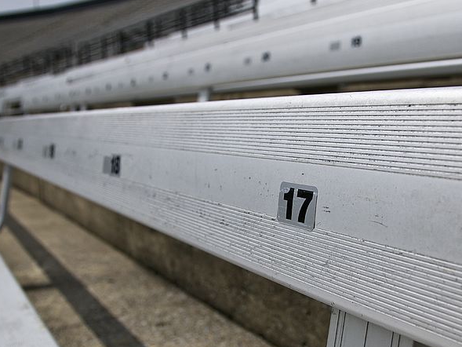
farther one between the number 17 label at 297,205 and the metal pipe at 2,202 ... metal pipe
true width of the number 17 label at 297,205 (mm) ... 45
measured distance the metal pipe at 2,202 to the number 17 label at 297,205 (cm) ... 178.7
